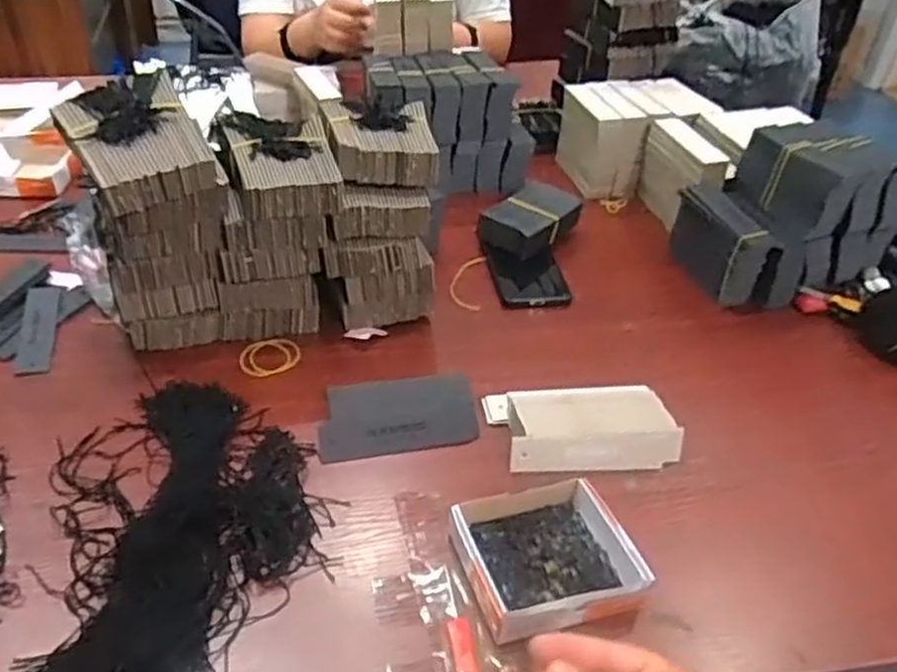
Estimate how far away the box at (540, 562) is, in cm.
54.4
